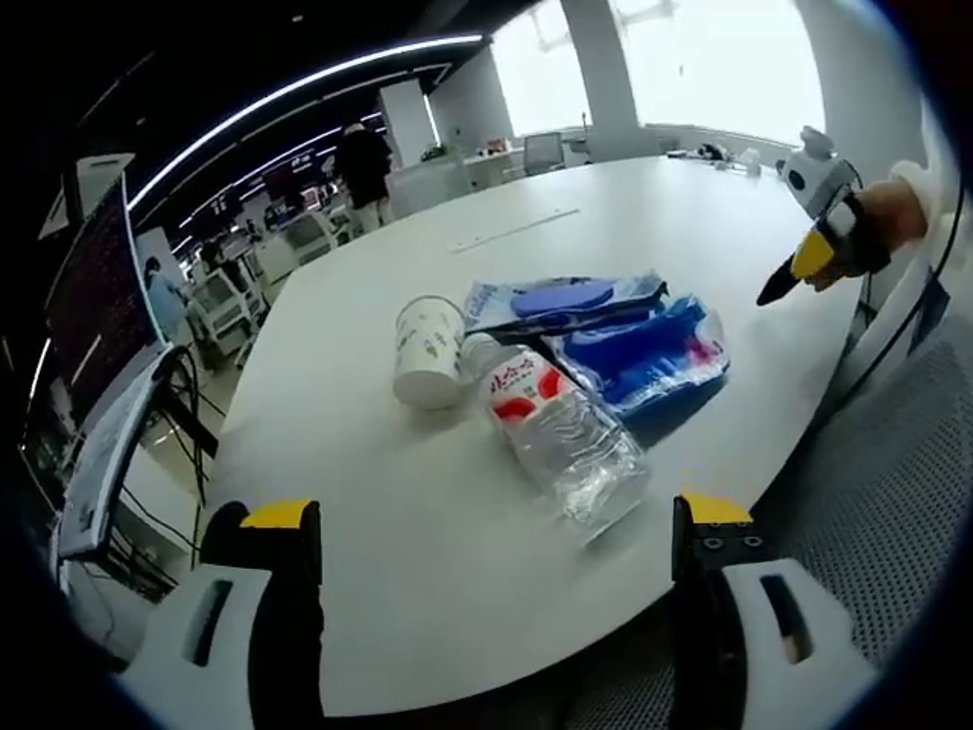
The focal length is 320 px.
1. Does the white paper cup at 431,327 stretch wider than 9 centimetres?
no
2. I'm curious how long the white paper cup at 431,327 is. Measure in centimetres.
9.7
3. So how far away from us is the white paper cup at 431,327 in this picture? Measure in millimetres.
253
